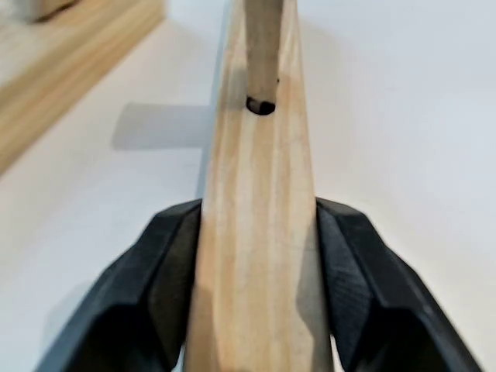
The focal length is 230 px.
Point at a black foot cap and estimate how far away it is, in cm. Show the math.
Pixel: (262, 108)
Opposite edges: (246, 103), (273, 111)
Size in the image = √((273 − 246)² + (111 − 103)²) = 28 px
Physical size ≈ 1.3 cm
Distance = focal length × physical size / size in the image = 230 × 1.3 / 28 = 10.7 cm
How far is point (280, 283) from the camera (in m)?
0.073
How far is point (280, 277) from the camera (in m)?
0.074
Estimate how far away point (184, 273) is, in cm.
7.0
